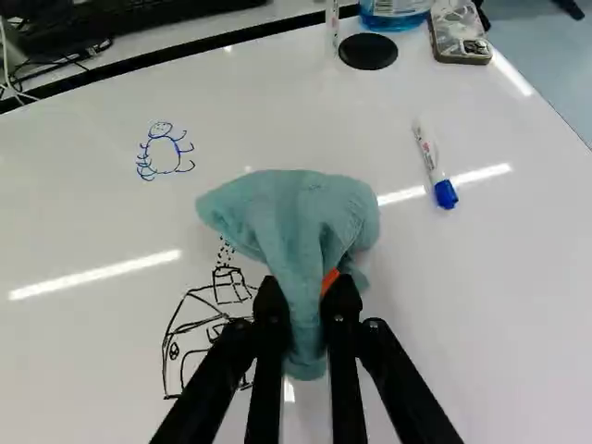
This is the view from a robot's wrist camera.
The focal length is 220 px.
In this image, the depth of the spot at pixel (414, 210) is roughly 0.238 metres.
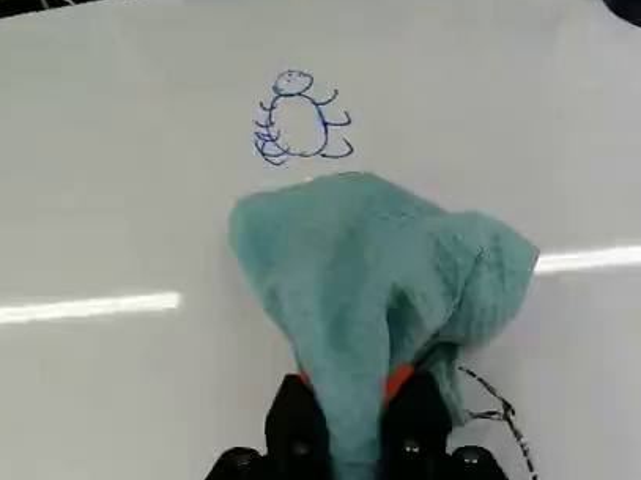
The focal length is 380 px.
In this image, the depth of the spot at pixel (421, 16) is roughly 0.356 metres.
